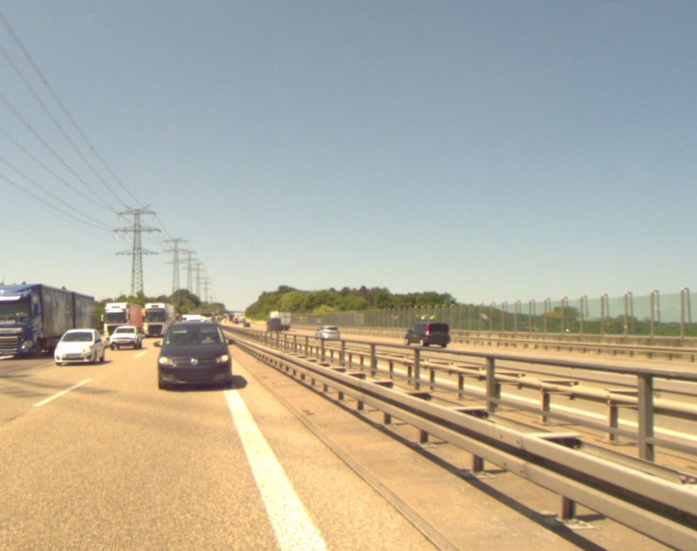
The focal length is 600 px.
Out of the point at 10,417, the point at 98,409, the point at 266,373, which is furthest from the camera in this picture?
the point at 266,373

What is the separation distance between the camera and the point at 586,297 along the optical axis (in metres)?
42.5

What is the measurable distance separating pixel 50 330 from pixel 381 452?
28.2 metres

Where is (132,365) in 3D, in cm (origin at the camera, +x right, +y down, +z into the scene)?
(-874, 356, 2269)

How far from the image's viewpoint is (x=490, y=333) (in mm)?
54415

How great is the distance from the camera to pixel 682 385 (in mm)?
20365

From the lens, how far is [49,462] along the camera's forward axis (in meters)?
6.63

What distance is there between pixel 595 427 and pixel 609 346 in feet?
96.3

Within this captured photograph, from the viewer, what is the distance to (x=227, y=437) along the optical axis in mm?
8395

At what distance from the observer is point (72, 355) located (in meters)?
22.1

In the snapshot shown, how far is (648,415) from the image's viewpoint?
7402 mm

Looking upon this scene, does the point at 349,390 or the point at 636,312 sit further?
the point at 636,312

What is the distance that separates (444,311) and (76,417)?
2175 inches

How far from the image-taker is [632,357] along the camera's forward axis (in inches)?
1428

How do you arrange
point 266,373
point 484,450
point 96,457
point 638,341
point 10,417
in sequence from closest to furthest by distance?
point 484,450 < point 96,457 < point 10,417 < point 266,373 < point 638,341

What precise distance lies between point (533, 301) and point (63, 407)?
4133cm

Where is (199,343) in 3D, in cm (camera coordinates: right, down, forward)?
(-428, 189, 1629)

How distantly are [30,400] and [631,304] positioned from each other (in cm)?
3440

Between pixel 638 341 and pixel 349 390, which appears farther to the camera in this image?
pixel 638 341

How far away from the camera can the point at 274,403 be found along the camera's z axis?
12.1 metres

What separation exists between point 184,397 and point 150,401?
2.83 ft

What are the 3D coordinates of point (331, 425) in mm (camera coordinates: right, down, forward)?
(-345, 2239, 9083)

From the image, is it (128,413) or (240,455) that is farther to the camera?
(128,413)
